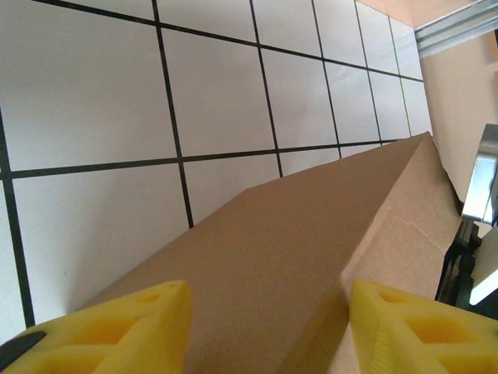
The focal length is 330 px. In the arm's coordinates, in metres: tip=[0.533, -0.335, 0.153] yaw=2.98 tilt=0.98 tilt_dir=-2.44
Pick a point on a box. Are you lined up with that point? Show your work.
Box: pixel (271, 264)
Going straight down, the gripper lands at: (103, 272)
Error right in the image: about 0.022 m
Error up in the image: about 0.008 m
Image right, in the arm's axes = (cos(yaw), sin(yaw)) = (cos(2.98), sin(2.98)) = (-0.987, 0.161)
Image up, in the arm's axes = (-sin(yaw), cos(yaw)) = (-0.161, -0.987)
Move = error right * image right + error up * image up = 0.022 * (-0.987, 0.161) + 0.008 * (-0.161, -0.987) = (-0.023, -0.004) m
Goal = tip + move = (0.533, -0.335) + (-0.023, -0.004) = (0.510, -0.339) m
Length of the move = sqrt((-0.023)^2 + (-0.004)^2) = 0.023 m
Lined up (within 0.02 m)? 0.023 >= 0.02, so no
